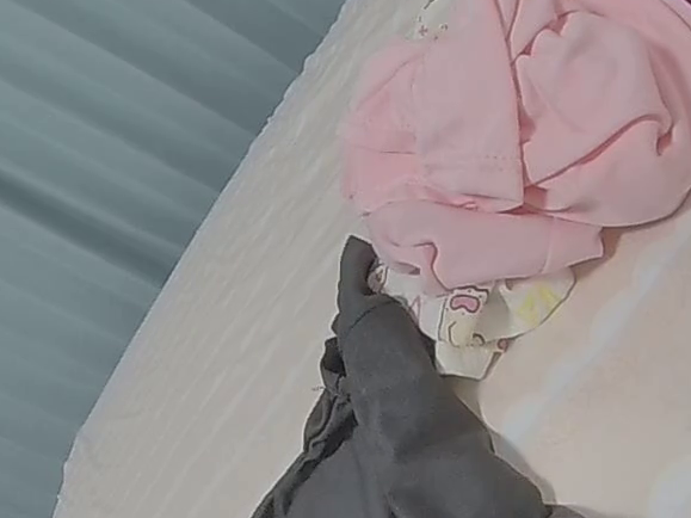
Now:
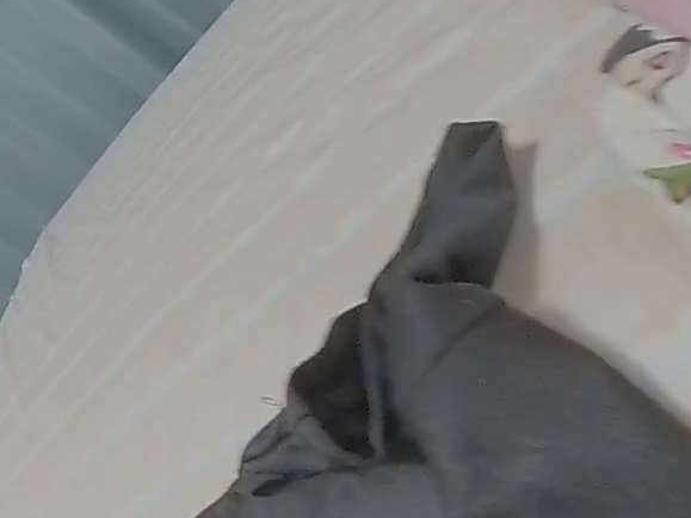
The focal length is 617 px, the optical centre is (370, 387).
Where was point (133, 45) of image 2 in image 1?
[128, 268]
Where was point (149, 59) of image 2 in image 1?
[144, 277]
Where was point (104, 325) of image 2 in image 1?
[149, 486]
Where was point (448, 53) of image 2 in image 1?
[331, 265]
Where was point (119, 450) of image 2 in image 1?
out of view
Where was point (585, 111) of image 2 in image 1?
hidden
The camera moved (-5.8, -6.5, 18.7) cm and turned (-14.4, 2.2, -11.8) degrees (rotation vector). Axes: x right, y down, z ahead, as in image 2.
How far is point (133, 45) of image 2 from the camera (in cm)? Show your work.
In image 1: (128, 268)
Lens distortion: too large to triangulate
Estimated depth ≈ 127.2 cm
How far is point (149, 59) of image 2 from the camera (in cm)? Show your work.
In image 1: (144, 277)
Lens distortion: too large to triangulate
Estimated depth ≈ 130.3 cm
